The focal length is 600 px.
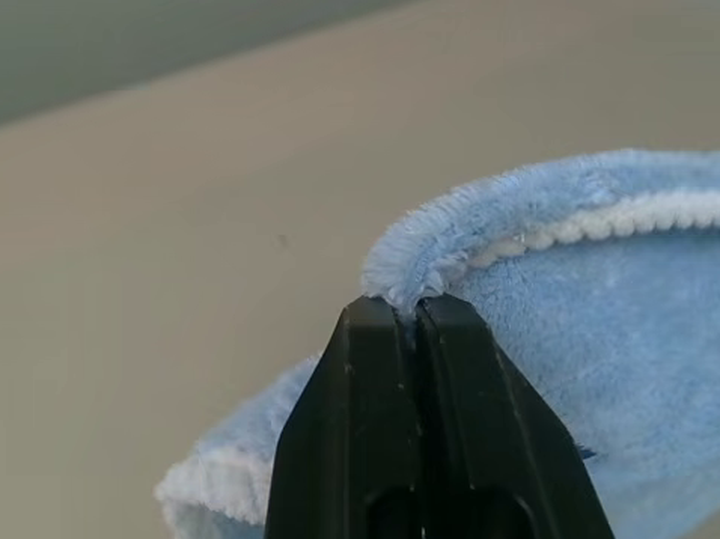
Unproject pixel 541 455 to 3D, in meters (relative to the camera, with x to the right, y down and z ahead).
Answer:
(0.019, 0.020, 0.064)

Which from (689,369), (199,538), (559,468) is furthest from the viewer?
(689,369)

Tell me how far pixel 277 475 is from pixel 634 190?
0.083 metres

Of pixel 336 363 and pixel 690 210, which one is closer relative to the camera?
pixel 336 363

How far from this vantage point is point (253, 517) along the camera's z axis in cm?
8.4

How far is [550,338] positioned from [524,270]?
0.045 feet

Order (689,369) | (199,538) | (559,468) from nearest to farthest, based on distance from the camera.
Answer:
(559,468), (199,538), (689,369)

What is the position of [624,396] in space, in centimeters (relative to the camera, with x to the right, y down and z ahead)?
(4.9, 2.4, 11.2)

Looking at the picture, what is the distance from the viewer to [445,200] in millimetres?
100

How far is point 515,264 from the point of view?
4.06 inches

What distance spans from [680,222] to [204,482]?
0.093 metres

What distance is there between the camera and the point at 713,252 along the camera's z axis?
0.116 m

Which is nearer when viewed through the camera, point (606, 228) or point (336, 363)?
point (336, 363)

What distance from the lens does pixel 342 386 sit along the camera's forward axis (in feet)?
0.234

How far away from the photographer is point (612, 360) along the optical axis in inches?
4.37

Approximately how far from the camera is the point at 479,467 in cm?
6.2

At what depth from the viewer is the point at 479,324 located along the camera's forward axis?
0.081 m

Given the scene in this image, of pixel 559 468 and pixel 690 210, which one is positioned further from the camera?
pixel 690 210

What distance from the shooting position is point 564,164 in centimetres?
10.6

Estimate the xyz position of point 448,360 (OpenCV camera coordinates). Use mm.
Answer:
(11, 11, 75)
